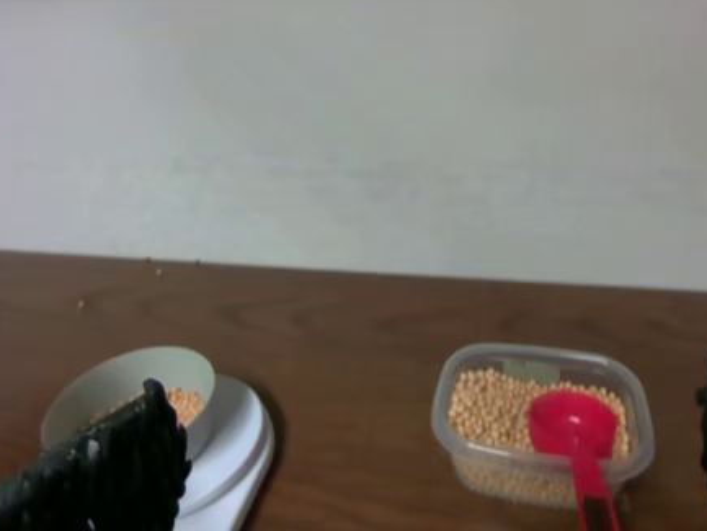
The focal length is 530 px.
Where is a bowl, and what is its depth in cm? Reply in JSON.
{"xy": [177, 366], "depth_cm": 45.2}
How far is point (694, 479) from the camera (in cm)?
42.2
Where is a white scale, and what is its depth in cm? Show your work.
Pixel: (231, 464)
Opposite edges: (201, 452), (265, 471)
Span in pixels = √((265 − 201)² + (471 − 452)²) = 67 px
Physical span ≈ 5.1 cm
Distance = focal length × physical span / span in pixels = 530 × 5.1 / 67 = 40.3 cm
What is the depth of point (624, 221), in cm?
62.6
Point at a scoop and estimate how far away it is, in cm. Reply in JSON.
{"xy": [572, 423], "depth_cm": 41.3}
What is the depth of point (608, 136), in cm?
58.3
